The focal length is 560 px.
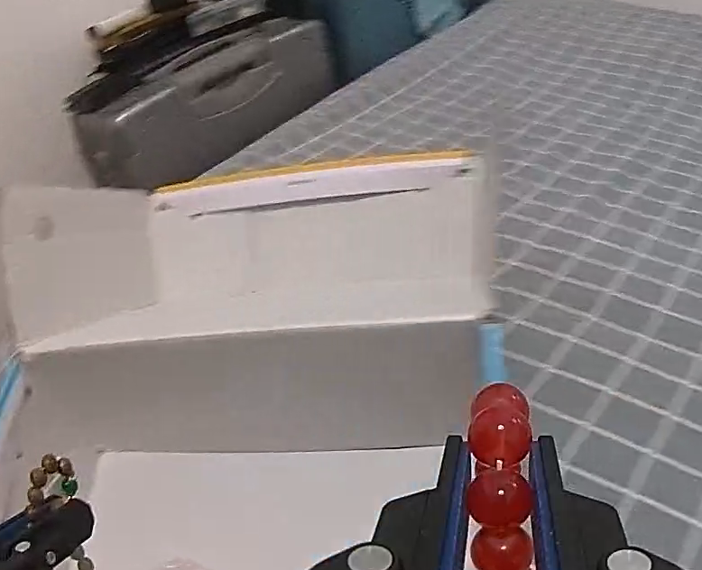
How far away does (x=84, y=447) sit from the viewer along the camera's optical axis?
407 mm

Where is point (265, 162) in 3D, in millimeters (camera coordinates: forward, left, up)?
(781, 127, 172)

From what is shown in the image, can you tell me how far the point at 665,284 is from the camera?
0.443 m

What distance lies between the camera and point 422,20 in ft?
3.502

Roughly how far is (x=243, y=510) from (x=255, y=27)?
848 mm

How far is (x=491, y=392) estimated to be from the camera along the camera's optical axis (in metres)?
0.119

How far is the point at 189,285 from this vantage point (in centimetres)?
56.3

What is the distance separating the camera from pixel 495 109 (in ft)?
2.576

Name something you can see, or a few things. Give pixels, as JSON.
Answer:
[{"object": "red bead bracelet", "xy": [500, 526]}]

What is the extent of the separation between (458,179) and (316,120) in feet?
1.351

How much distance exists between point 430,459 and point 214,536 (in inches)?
6.38

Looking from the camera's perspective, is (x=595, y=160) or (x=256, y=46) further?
(x=256, y=46)

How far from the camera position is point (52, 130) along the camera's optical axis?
2.950 feet

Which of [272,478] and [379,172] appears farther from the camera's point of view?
[379,172]

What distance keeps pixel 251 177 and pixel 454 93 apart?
1.463 ft

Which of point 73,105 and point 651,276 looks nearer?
point 651,276

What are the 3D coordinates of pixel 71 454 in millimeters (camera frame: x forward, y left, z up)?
(391, 231, -124)

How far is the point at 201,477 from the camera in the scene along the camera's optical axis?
389 millimetres
